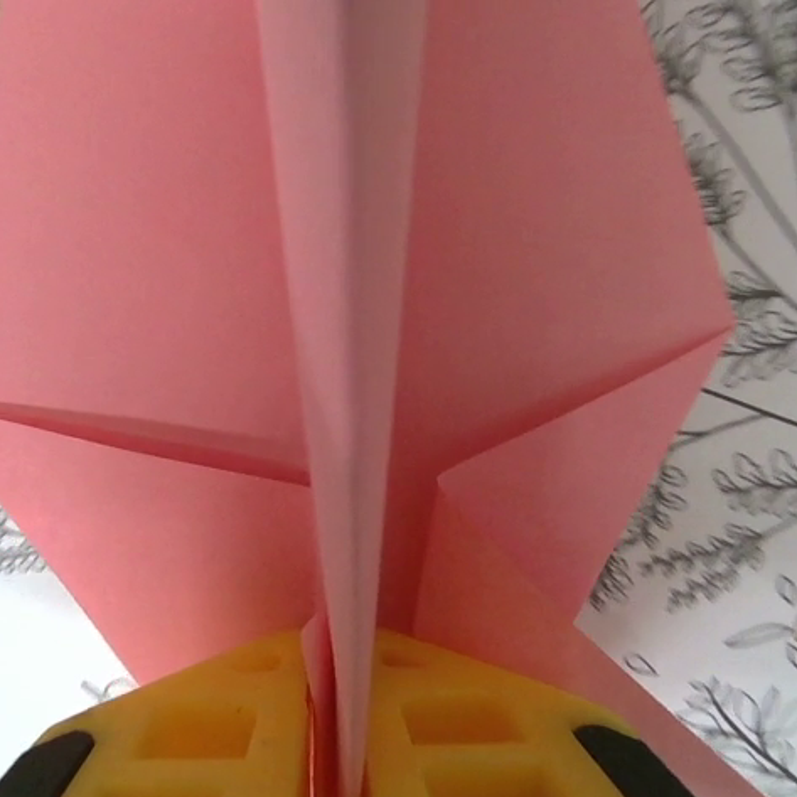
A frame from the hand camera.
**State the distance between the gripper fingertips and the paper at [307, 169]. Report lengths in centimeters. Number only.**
6.5

